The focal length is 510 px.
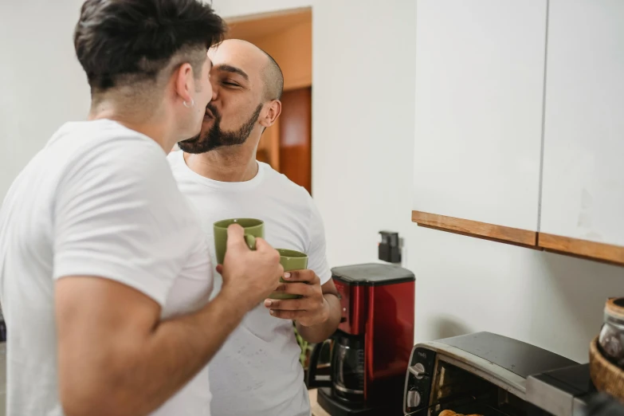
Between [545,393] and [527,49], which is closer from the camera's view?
[545,393]

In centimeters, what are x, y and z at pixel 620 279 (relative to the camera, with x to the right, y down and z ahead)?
(68, 16, 113)

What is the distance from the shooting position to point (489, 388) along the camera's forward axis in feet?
4.05

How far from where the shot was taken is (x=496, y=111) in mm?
1058

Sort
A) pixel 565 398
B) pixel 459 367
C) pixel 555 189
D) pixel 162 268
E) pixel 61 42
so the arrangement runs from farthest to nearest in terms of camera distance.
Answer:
pixel 61 42, pixel 459 367, pixel 555 189, pixel 565 398, pixel 162 268

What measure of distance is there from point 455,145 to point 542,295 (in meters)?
0.48

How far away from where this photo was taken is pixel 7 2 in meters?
2.38

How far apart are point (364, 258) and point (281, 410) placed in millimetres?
847

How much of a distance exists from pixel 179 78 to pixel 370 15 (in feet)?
3.98

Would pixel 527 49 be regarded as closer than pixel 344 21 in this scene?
Yes

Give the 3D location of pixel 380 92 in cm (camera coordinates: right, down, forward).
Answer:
(24, -40, 179)

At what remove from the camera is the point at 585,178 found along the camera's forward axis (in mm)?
881

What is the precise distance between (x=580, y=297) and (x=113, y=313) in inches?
42.7

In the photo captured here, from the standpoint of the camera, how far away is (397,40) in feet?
5.59

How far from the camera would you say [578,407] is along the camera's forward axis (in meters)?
0.74

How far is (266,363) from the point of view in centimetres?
116

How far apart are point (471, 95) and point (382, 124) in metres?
0.68

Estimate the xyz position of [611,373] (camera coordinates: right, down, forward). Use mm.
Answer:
(424, 234, 722)

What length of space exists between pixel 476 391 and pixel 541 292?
12.2 inches

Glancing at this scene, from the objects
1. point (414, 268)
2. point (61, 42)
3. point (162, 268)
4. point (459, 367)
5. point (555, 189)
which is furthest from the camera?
point (61, 42)

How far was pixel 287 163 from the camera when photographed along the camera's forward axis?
3885mm

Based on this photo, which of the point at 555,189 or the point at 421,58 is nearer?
the point at 555,189

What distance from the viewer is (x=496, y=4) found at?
1.04 m
